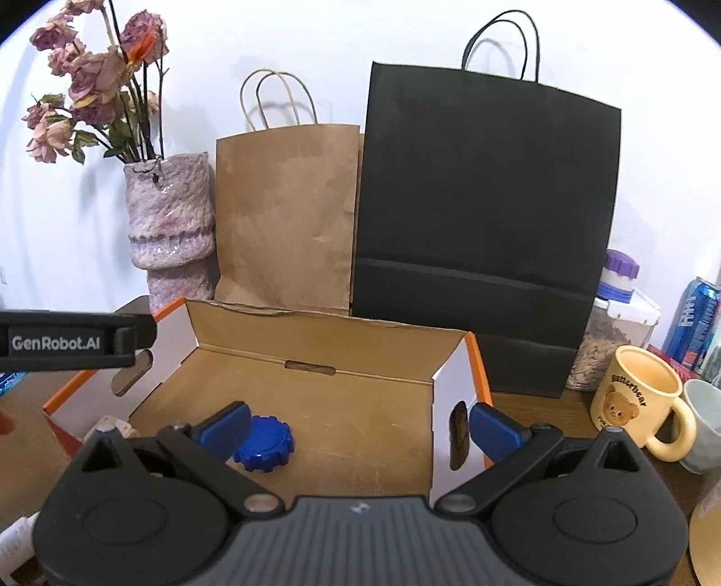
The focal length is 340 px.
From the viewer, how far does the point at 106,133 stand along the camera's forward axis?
0.320 metres

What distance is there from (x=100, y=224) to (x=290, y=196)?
19.92 inches

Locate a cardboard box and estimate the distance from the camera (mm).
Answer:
(315, 397), 332 mm

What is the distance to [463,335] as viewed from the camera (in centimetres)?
32.3

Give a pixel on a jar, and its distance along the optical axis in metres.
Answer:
(608, 328), 0.301 metres

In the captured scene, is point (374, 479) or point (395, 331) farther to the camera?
point (395, 331)

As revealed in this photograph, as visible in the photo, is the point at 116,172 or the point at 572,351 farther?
the point at 116,172

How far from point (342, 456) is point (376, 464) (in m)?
0.030

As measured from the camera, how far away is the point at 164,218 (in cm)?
35.5

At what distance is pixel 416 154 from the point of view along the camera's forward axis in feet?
0.908

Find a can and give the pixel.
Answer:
[695,320]

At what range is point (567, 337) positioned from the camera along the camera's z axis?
0.310 m

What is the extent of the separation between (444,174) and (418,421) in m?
0.232

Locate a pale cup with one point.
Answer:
(705,424)

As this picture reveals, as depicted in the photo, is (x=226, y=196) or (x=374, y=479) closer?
(x=374, y=479)

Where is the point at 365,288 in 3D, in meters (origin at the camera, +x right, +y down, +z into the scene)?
(0.003, -0.038, 0.341)

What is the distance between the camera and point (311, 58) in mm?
333

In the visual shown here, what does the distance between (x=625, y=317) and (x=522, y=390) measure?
0.488 ft

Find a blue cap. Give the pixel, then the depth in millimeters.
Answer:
(265, 443), 248 millimeters

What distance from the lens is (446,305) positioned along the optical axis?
331mm

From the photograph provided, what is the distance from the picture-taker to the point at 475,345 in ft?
0.973

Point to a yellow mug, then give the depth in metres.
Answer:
(639,400), 0.239 metres

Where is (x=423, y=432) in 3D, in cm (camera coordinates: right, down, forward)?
(5.6, 9.8, 29.4)
